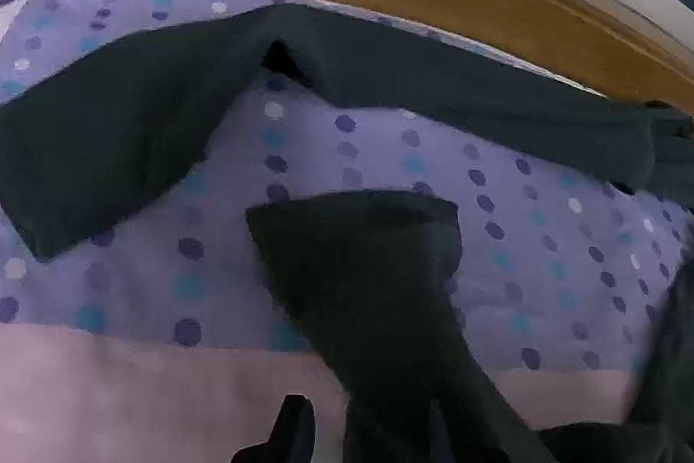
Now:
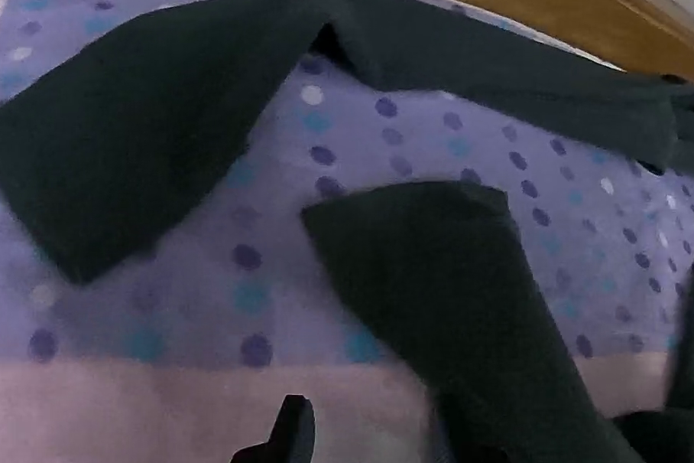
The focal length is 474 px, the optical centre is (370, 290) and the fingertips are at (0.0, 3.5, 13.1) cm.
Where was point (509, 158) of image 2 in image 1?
[467, 174]
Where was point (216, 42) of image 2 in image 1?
[188, 60]
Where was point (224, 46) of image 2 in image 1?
[194, 64]
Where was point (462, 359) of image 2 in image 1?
[382, 355]
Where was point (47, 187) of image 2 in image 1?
[26, 179]
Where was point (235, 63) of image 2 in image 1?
[198, 79]
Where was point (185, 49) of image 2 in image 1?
[160, 66]
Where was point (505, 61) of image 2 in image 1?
[474, 84]
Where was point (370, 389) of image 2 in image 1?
[289, 379]
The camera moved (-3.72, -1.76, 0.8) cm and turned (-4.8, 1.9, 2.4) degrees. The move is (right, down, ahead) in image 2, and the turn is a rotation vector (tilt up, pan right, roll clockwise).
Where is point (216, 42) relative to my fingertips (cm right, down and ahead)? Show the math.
In image 1: (188, 60)
Lens distortion: too large to triangulate
Depth ≈ 20.8 cm
Right of the camera ≈ -7.8 cm
Down from the camera ≈ -12.6 cm
From the fingertips = (right, down, depth) - fingertips = (-7.8, -12.6, 20.8) - (0.0, 3.5, 13.1) = (-7.8, -16.1, 7.7) cm
Between the fingers? no
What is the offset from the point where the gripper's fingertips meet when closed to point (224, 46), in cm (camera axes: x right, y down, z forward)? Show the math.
In image 1: (194, 64)
Lens distortion: too large to triangulate
Depth ≈ 20.8 cm
Right of the camera ≈ -7.4 cm
Down from the camera ≈ -12.3 cm
From the fingertips = (right, down, depth) - fingertips = (-7.4, -12.3, 20.8) - (0.0, 3.5, 13.1) = (-7.4, -15.8, 7.7) cm
Between the fingers? no
